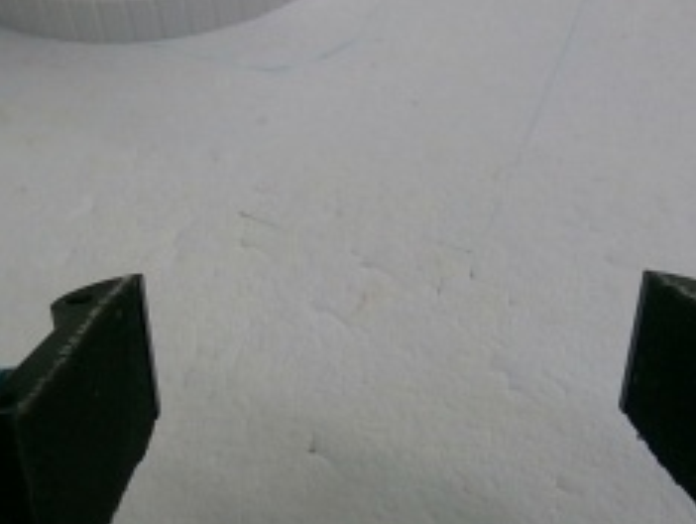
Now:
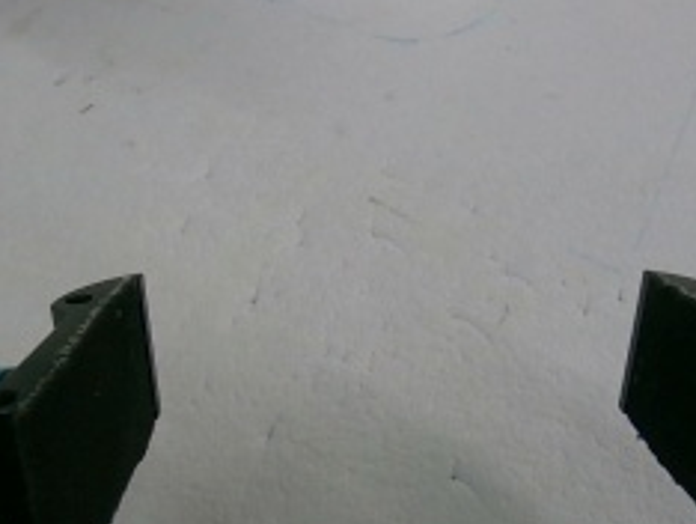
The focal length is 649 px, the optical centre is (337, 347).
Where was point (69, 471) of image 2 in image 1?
on the gripper
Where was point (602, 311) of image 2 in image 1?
[453, 288]
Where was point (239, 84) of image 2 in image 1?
[123, 125]
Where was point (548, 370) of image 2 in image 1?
[402, 346]
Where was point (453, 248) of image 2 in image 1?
[316, 248]
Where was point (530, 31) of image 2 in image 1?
[395, 46]
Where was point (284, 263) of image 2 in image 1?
[160, 279]
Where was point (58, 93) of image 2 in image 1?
out of view
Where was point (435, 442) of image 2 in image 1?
[295, 421]
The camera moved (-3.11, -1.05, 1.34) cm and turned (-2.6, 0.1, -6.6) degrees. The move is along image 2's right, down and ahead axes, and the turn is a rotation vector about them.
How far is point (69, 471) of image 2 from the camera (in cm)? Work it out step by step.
Match in image 1: it moves with the camera, so can't triangulate
Depth ≈ 7.9 cm
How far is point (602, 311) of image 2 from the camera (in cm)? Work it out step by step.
Match in image 1: (453, 288)
Lens distortion: small
Without the rotation = (453, 288) rotated by (2.6, -0.1, 6.6) degrees = (460, 272)
Parallax in x = 460 − 602 = -142 px
Pixels from centre = 460 − 337 = 123 px
Depth = (focal length × move right − pixels from centre × move ahead) ÷ parallax = (649 × (-3.11) − 123 × 1.34) ÷ (-142) = (-2018.39 − 164.82) ÷ (-142) = -2183.21 ÷ (-142) = 15.4 cm
